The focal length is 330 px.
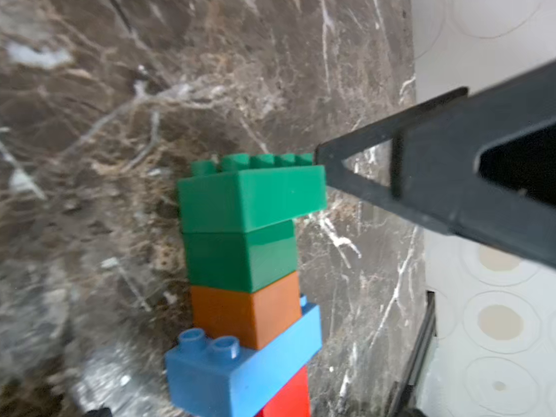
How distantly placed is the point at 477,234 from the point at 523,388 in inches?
26.55

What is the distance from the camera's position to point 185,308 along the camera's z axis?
4.94 inches

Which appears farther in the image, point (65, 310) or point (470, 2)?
point (470, 2)

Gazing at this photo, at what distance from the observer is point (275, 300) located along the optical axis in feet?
0.395

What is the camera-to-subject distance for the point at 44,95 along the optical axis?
0.088 meters

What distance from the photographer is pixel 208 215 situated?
0.382 ft

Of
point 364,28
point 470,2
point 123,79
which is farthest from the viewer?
point 470,2

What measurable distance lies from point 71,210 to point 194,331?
0.057 metres

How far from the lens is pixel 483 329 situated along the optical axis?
578 millimetres

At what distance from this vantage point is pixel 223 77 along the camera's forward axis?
0.495 ft

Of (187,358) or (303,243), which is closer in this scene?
(187,358)

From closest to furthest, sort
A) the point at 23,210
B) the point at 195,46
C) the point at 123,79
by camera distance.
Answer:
the point at 23,210 < the point at 123,79 < the point at 195,46

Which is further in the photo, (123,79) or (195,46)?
(195,46)

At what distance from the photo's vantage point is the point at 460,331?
596 mm

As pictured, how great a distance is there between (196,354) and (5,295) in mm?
60

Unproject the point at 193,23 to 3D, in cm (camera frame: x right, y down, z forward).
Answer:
(-3.5, -6.8, 13.7)

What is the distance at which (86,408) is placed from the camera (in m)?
0.091

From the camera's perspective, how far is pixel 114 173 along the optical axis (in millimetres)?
104

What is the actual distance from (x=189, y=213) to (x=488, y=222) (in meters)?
0.091

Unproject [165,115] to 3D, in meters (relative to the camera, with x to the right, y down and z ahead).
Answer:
(-0.042, -0.031, 0.122)

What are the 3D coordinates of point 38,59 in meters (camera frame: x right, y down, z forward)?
(-0.064, -0.037, 0.087)

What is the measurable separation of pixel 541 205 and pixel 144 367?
11.7 cm

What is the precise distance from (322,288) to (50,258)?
0.173 meters
